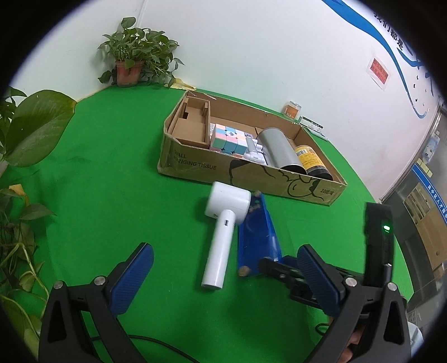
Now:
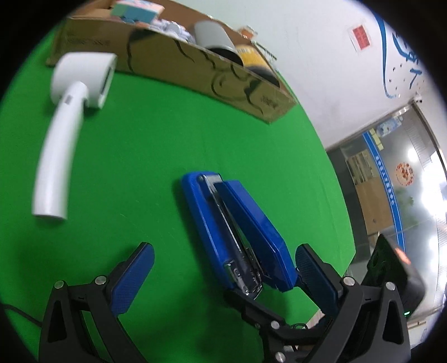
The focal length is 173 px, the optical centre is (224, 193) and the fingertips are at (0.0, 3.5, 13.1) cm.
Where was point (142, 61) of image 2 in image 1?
[240, 179]
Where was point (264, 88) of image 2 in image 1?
[323, 183]
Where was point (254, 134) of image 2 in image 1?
[320, 219]
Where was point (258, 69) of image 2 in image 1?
[316, 170]
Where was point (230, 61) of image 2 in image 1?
[298, 173]
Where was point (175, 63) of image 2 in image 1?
[261, 179]
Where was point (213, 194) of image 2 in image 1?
[298, 265]
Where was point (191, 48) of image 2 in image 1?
[272, 169]
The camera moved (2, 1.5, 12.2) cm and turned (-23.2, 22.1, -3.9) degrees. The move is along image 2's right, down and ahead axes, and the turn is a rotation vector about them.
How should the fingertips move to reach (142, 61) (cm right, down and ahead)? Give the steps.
Match in image 1: (240, 179)
Lens distortion: too large to triangulate
Depth ~ 14.5 cm
Right of the camera ~ -9.9 cm
Down from the camera ~ -16.1 cm
Offset = (right, down, depth) - fingertips = (-9.9, -16.1, 14.5) - (0.0, 3.5, 13.1) = (-9.9, -19.6, 1.4) cm
If I closed now, would that point be between the fingertips? no
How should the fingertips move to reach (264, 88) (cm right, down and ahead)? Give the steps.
Match in image 1: (323, 183)
Lens distortion: too large to triangulate
Depth ~ 23.3 cm
Right of the camera ~ 6.4 cm
Down from the camera ~ -16.7 cm
Offset = (right, down, depth) - fingertips = (6.4, -16.7, 23.3) - (0.0, 3.5, 13.1) = (6.4, -20.2, 10.2) cm
If I closed now, would that point be between the fingertips? no
